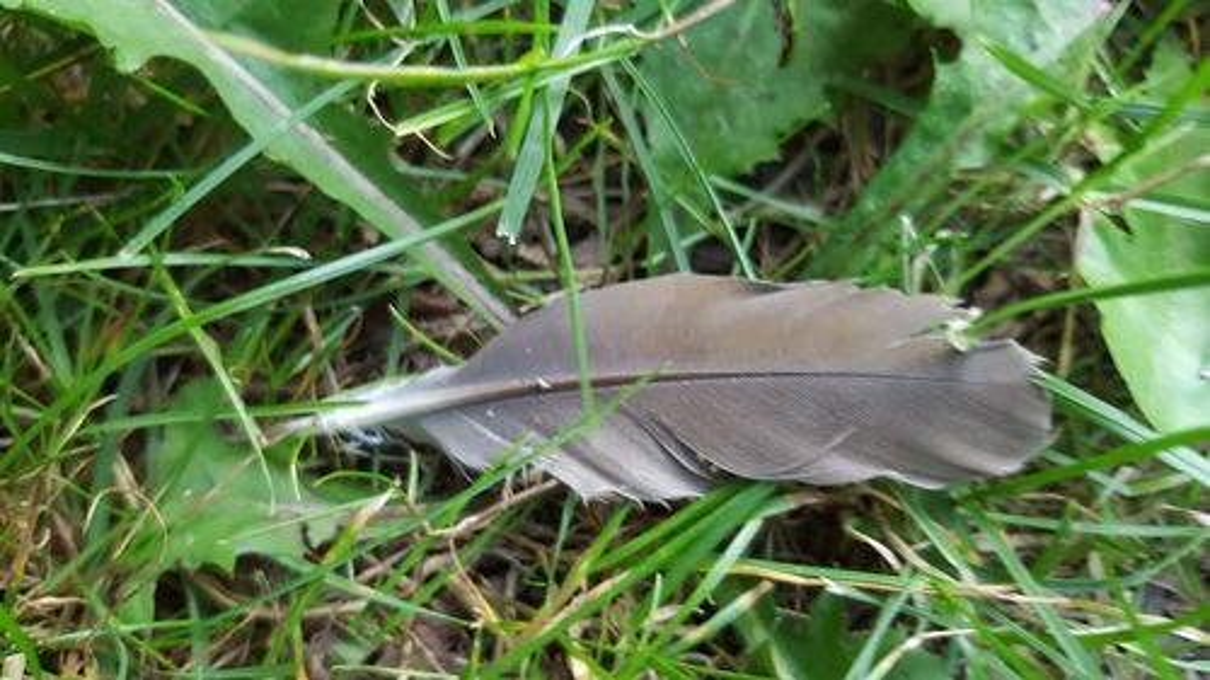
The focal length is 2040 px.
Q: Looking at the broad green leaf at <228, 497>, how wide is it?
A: 0.025 m.
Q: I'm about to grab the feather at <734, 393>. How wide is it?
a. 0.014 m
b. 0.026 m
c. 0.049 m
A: b
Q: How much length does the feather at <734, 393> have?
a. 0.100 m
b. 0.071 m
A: a
